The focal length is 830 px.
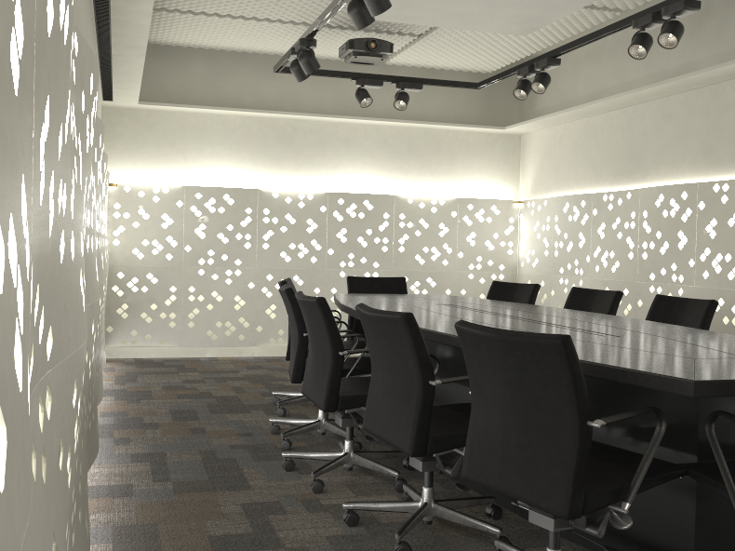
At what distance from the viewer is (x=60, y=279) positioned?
49.6 inches

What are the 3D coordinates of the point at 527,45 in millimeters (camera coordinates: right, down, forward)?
(1193, -1723, 6174)

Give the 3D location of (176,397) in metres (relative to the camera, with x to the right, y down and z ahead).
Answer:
(-1.17, 0.75, 5.03)

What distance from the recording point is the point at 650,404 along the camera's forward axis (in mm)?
2463

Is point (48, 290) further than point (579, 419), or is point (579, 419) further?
point (579, 419)

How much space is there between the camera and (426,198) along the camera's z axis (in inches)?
285

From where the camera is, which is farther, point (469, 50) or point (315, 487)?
point (469, 50)

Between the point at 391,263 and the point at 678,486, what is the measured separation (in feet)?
16.0

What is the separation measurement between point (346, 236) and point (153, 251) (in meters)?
1.60

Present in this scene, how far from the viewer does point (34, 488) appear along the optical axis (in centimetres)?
100

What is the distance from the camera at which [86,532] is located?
84.2 inches

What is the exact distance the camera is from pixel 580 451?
6.55 ft

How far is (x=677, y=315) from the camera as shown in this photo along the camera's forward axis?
393 cm

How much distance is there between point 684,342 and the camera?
2800mm

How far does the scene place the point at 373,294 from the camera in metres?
5.17

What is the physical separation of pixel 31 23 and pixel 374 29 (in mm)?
5410

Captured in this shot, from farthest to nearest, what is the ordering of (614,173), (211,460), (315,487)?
(614,173) > (211,460) > (315,487)

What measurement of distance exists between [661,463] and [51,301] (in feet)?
5.64

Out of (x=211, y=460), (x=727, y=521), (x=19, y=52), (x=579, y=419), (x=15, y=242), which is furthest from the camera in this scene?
(x=211, y=460)

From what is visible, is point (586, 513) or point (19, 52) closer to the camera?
point (19, 52)

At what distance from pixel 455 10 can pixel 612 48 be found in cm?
254

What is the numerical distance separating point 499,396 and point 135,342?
502 cm

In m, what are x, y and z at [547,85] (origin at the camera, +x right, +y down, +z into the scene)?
(1.05, -1.11, 4.82)
